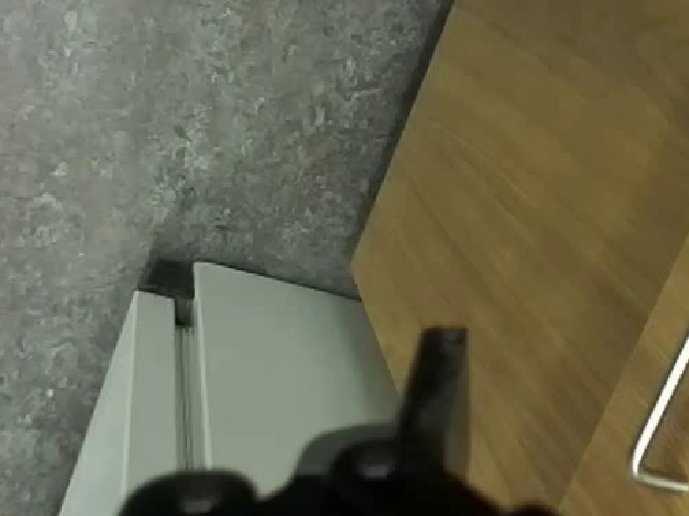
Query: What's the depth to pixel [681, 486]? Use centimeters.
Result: ~39.3 cm
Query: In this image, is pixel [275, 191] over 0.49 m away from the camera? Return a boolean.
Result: true
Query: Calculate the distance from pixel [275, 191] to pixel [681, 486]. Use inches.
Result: ~31.3 in
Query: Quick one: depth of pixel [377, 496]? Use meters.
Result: ~0.112 m
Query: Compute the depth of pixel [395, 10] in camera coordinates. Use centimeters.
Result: ~108.6 cm
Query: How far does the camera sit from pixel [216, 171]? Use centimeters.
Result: ~112.4 cm
